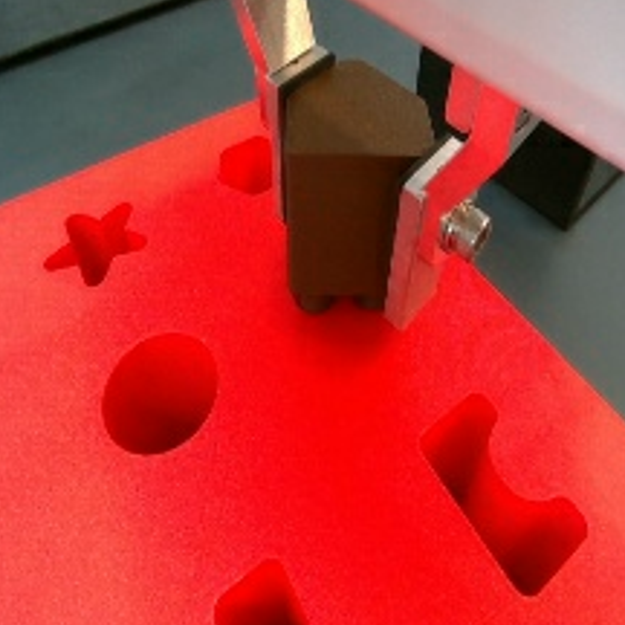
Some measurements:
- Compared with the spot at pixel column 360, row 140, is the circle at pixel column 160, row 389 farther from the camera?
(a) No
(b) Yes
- (b)
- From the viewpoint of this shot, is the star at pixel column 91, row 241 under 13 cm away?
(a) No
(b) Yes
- (a)
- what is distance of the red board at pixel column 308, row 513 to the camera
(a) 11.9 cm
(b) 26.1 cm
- (a)
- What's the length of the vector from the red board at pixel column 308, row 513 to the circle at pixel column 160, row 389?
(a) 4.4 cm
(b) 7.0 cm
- (b)
